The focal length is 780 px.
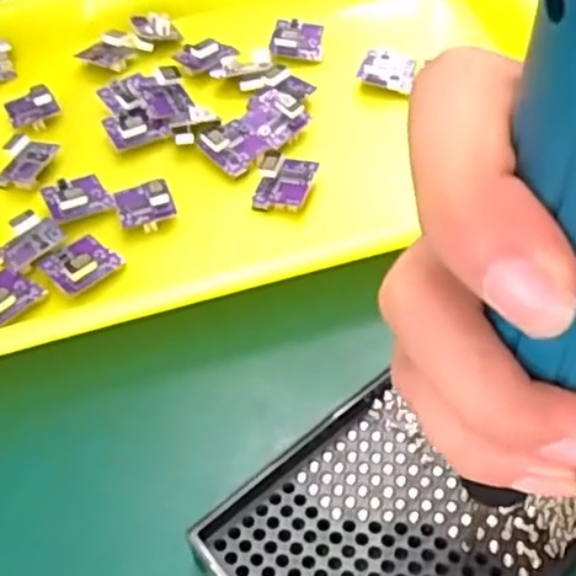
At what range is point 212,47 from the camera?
424 millimetres

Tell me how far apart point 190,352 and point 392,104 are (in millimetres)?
173

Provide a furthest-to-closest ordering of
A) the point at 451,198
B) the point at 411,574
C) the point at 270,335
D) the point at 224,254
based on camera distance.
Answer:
1. the point at 224,254
2. the point at 270,335
3. the point at 411,574
4. the point at 451,198

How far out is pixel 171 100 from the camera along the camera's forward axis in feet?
1.33

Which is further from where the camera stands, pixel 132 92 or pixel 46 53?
pixel 46 53

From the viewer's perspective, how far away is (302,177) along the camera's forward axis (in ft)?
1.21

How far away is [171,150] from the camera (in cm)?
38.9

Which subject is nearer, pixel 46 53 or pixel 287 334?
pixel 287 334

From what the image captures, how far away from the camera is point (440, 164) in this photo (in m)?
0.13

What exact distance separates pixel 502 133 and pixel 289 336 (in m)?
0.21

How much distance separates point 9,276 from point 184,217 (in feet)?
0.27

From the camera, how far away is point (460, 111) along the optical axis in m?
0.13

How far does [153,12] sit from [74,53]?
0.05m

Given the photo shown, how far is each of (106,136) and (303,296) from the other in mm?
145

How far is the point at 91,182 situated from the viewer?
0.37 metres

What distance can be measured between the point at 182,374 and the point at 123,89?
16.1cm

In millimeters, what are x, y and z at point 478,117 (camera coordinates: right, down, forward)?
(30, -27, 127)

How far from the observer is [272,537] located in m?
0.26

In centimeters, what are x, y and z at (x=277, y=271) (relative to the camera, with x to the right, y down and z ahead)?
(-0.4, -0.7, 31.4)

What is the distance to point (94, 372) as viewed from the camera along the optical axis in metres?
0.32

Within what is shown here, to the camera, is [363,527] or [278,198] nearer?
[363,527]

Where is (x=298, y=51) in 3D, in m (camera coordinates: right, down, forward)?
(0.006, -0.128, 0.430)

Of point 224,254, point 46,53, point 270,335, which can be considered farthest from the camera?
point 46,53
